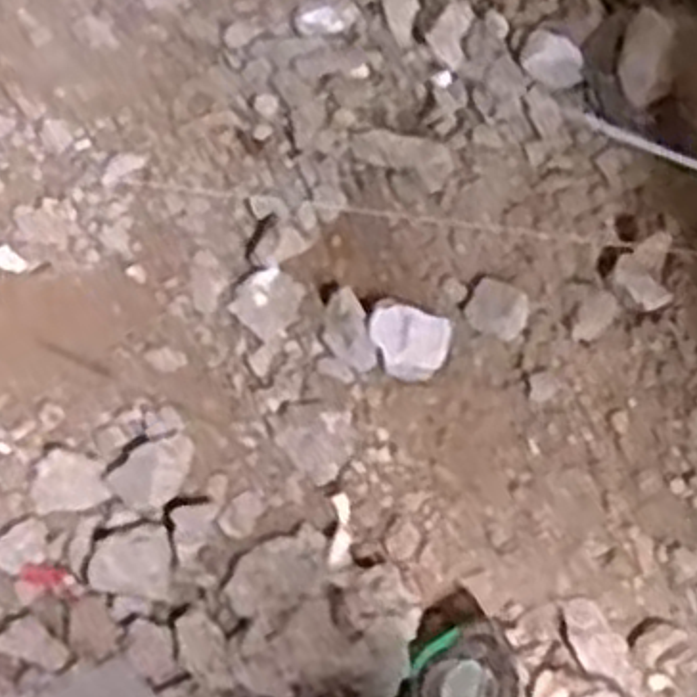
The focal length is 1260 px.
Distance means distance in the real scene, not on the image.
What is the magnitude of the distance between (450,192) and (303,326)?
143 mm

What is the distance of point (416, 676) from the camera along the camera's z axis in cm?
76.1

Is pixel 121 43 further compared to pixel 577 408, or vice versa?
pixel 121 43

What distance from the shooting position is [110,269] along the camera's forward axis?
0.862 m

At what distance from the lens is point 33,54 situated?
92.9cm

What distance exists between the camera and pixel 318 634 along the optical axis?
0.759 meters

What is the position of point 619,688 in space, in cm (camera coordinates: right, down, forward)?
(16.6, 20.9, 79.7)

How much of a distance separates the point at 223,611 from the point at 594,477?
0.257 metres

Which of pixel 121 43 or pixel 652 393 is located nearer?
pixel 652 393

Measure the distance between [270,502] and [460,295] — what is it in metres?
0.189

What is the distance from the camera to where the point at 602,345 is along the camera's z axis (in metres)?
0.865

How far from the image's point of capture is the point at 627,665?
803 millimetres

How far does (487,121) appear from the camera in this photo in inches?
35.40

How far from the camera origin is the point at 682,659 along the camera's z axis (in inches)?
31.83

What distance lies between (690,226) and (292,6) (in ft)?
1.101

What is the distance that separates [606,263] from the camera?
0.875 m

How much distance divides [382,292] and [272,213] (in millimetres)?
93

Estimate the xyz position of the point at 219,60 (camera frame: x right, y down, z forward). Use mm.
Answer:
(-96, -215, 928)

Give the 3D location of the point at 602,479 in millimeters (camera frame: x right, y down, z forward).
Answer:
(165, 85, 840)

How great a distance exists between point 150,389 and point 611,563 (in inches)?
12.55
